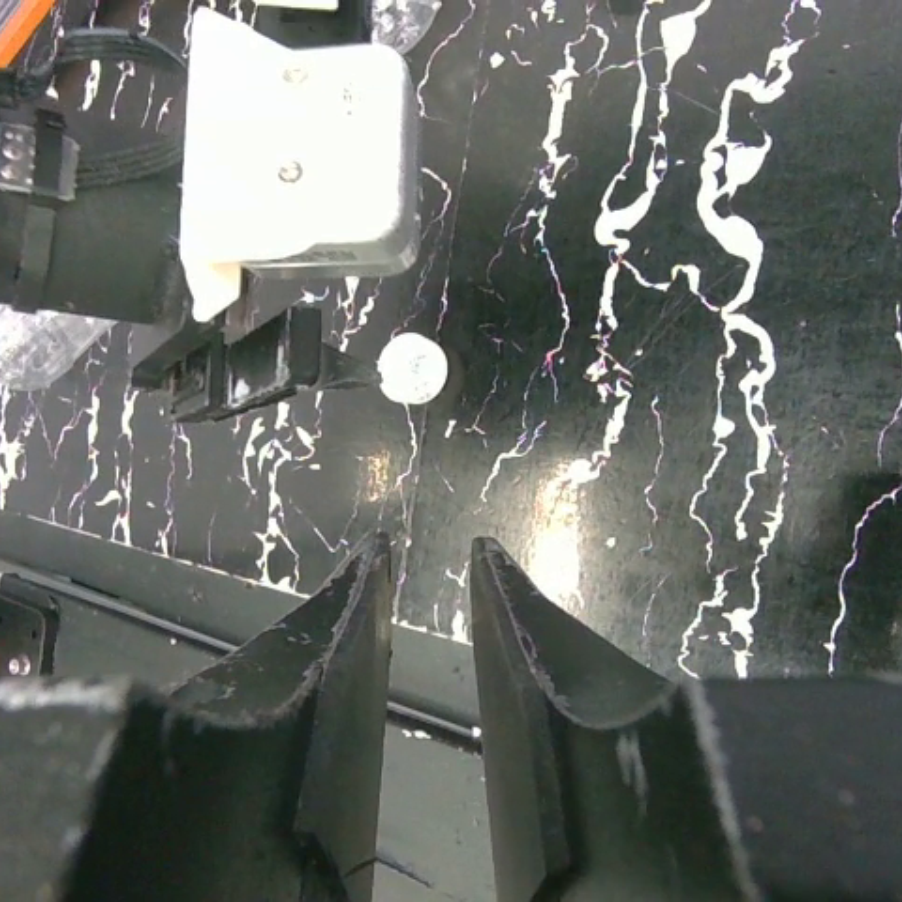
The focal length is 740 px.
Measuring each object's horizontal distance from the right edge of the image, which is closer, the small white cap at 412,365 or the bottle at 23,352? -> the small white cap
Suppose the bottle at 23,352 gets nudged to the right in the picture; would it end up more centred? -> yes
